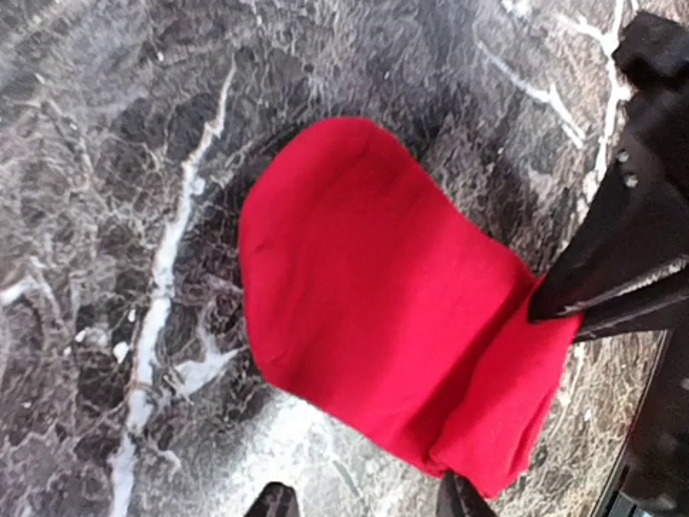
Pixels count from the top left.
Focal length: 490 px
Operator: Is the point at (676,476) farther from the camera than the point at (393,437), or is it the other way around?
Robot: The point at (393,437)
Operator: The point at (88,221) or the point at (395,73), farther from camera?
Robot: The point at (395,73)
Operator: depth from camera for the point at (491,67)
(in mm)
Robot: ~176mm
